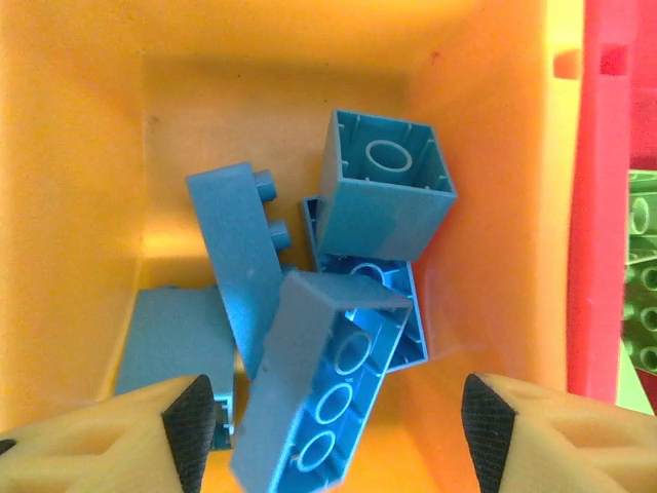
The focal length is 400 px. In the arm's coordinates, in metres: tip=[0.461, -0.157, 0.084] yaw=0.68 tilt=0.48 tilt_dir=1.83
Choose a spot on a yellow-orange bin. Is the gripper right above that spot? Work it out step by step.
Yellow-orange bin: pixel (130, 97)
Spot straight below the gripper: (330, 377)
Offset right in the picture ≈ -0.056 m
Offset up in the picture ≈ 0.083 m
Picture right, in the arm's axes = (cos(yaw), sin(yaw)) = (cos(0.68), sin(0.68)) = (0.778, 0.629)
Picture up, in the arm's axes = (-sin(yaw), cos(yaw)) = (-0.629, 0.778)
Move = offset right × picture right + offset up × picture up = -0.056 × (0.778, 0.629) + 0.083 × (-0.629, 0.778) = (-0.096, 0.029) m
Target = tip + move = (0.461, -0.157) + (-0.096, 0.029) = (0.365, -0.128) m
Distance to move = √((-0.096)² + 0.029²) = 0.100 m
Lined up (within 0.02 m)? 0.100 ≥ 0.02, so no
